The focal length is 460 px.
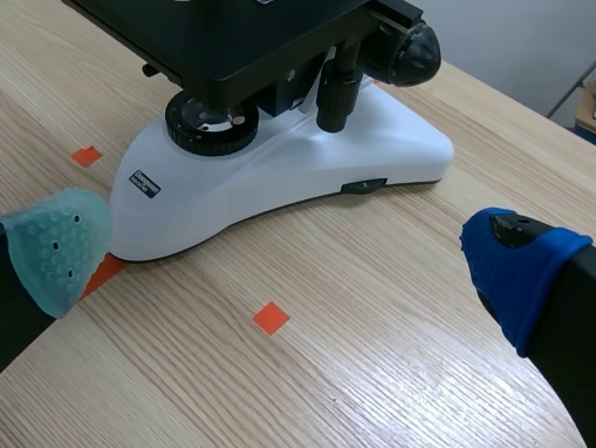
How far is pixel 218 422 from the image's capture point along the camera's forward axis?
28.8 cm

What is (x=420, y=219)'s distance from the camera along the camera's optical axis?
40.0 cm

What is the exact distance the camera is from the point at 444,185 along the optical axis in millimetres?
427

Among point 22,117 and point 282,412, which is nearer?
point 282,412

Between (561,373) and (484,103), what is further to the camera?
(484,103)

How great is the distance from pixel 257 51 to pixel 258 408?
21.6 cm

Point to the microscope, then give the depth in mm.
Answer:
(280, 158), 335 mm

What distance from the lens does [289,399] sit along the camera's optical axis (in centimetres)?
30.1

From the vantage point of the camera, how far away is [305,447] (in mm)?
286

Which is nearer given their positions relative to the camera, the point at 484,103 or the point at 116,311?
the point at 116,311

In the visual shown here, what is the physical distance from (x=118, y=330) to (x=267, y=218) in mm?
139

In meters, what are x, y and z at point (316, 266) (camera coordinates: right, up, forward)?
(0.015, -0.033, 0.361)

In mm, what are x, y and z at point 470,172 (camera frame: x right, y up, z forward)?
(170, 50, 442)

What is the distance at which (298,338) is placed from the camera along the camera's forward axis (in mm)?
326

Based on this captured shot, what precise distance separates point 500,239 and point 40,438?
0.943 ft

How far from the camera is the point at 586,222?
1.389 feet

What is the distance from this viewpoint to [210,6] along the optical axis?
0.730 ft

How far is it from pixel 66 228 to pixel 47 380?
0.240 m
